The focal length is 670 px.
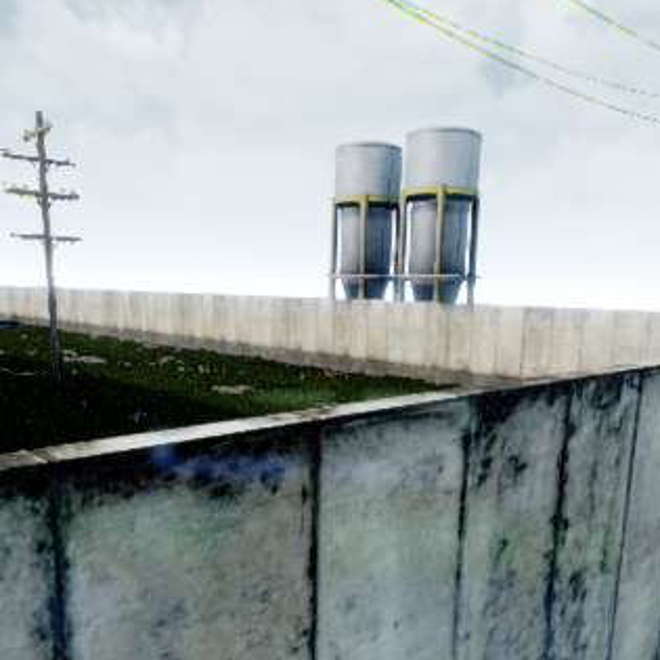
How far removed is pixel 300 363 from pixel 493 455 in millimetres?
32734

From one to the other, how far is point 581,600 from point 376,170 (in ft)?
125

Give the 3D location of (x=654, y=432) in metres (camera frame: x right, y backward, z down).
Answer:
(2.94, -5.96, 0.95)

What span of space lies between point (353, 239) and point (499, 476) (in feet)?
127

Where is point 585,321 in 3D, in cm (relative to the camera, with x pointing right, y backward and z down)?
(944, -2494, -17)

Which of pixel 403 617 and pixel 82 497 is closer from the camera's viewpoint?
pixel 82 497

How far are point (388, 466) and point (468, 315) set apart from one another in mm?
25894

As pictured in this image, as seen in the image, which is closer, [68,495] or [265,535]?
[68,495]

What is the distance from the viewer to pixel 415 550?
3.71 metres

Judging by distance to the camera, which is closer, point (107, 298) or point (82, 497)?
point (82, 497)

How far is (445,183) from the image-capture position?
37381 millimetres

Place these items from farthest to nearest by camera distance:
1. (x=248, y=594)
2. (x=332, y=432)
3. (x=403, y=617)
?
(x=403, y=617), (x=332, y=432), (x=248, y=594)

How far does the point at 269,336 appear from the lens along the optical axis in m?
38.8

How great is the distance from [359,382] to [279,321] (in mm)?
9843

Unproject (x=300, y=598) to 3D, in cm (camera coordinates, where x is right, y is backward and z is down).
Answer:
(-14, -312, 132)

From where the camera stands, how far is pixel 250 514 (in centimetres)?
289

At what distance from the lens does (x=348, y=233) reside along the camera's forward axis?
42.7 metres

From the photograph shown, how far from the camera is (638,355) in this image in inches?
926

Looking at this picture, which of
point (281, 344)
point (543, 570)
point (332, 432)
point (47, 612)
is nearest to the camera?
point (47, 612)

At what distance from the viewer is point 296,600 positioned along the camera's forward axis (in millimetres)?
3100

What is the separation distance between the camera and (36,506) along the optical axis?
7.41 feet

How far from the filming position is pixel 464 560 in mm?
4052

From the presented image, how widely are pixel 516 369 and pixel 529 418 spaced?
23.5 meters
